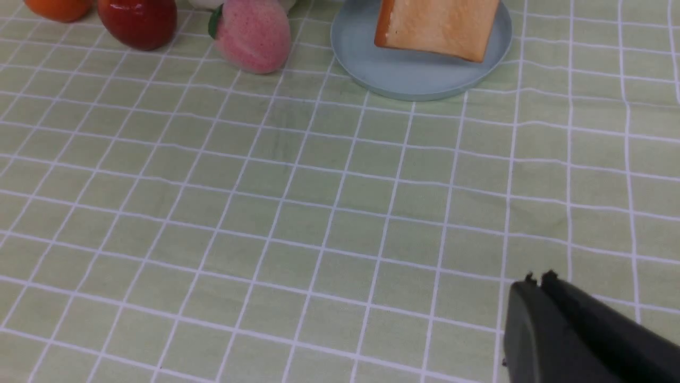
> In this picture, how far from the camera is the spot at [494, 198] in centimetres? Round it.
The camera is 40 centimeters from the spot at [494, 198].
> How far away does the spot at [564, 338] sit from the point where this was shot in centimetres? Round it.
I'd estimate 9 centimeters.
> The spot at [186, 107] from the spot at [564, 338], distance in centimetres? Round it.
~48 centimeters
> Tell me the distance between the camera and the spot at [166, 74]. (Unit: centimetres) Round it.
The depth is 53 centimeters.
> please estimate depth for the spot at [161, 278]
(Unit: centimetres) Round it.
I'd say 40 centimeters.
